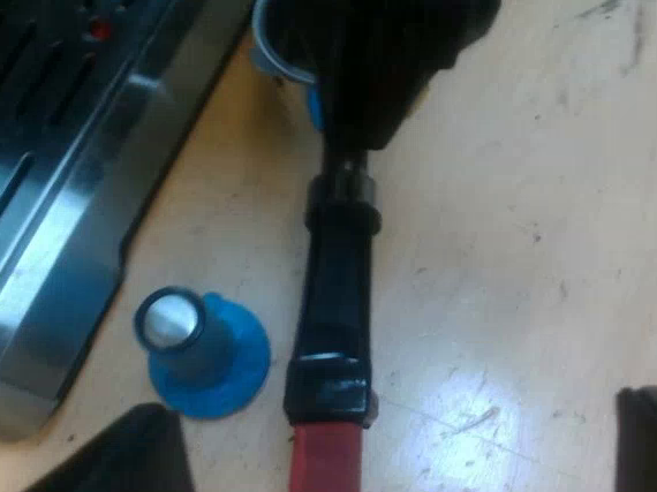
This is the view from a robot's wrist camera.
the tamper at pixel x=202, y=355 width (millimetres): 50
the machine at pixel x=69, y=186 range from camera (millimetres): 272
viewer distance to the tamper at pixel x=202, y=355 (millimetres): 251
